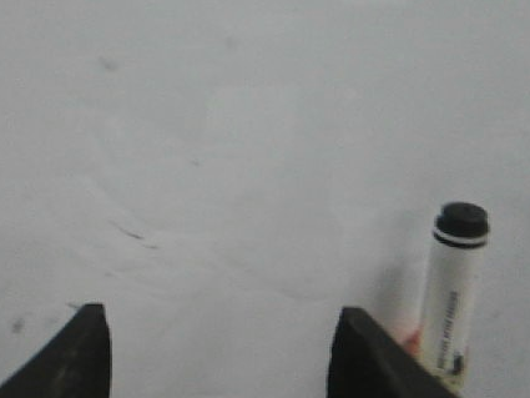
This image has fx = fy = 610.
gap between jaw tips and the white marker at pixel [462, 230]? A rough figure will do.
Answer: Approximately 106 millimeters
